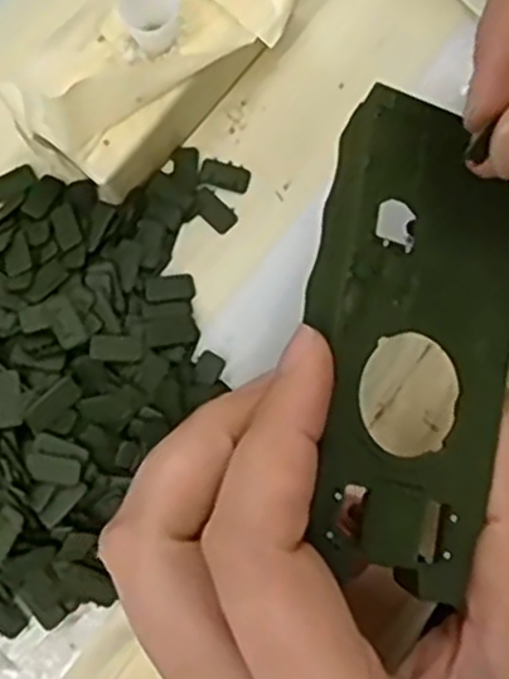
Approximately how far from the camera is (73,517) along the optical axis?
21.9 centimetres

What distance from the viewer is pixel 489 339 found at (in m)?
0.19

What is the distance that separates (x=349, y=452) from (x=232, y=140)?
0.345 ft

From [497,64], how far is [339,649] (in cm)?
11.0

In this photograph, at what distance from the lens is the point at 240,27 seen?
8.07 inches

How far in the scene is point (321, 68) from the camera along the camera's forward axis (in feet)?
0.78

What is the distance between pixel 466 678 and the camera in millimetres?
180

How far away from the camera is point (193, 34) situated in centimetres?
20.6

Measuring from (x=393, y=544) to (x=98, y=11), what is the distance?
146 millimetres

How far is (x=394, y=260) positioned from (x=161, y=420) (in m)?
0.08

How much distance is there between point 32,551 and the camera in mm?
220

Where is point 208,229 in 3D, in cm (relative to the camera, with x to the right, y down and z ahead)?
(-1.3, -3.2, 23.6)

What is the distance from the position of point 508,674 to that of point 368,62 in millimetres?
160

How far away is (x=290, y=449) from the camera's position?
0.517 ft

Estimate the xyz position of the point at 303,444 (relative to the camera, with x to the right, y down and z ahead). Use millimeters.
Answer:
(9, 19, 159)

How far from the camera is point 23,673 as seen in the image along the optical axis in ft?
0.75

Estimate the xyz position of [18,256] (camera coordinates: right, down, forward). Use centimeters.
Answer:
(-6.3, -2.3, 22.4)
